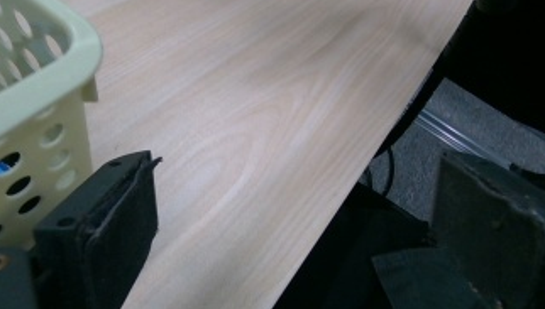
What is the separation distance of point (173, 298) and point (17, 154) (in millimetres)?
80

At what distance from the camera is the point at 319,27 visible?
28.4cm

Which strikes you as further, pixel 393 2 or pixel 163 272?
pixel 393 2

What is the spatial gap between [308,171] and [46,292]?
15.6 centimetres

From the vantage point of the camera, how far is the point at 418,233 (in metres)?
0.321

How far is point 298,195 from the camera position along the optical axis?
0.194 m

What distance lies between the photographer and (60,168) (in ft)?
0.439

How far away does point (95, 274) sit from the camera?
0.208 ft

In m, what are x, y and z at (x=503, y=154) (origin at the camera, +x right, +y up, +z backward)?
(0.845, 0.001, -1.351)

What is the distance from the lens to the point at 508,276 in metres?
0.070

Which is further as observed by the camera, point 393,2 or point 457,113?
point 457,113

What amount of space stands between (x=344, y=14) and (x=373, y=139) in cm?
13.0

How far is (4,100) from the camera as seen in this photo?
0.278 feet

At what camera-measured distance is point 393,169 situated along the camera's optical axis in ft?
3.806

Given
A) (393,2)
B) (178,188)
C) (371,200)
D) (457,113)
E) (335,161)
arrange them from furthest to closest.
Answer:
(457,113)
(371,200)
(393,2)
(335,161)
(178,188)

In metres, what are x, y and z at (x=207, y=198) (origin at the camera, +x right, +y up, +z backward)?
(-0.032, -0.021, -0.178)

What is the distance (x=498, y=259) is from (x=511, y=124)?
1684 millimetres

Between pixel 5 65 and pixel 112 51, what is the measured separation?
75 mm

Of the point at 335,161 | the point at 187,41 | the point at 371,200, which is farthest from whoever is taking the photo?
the point at 371,200

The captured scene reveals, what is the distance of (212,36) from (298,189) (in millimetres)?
123

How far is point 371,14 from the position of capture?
0.317 meters

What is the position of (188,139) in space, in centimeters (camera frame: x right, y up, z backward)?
(-4.4, 0.8, -19.4)

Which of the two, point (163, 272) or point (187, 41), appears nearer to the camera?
point (163, 272)
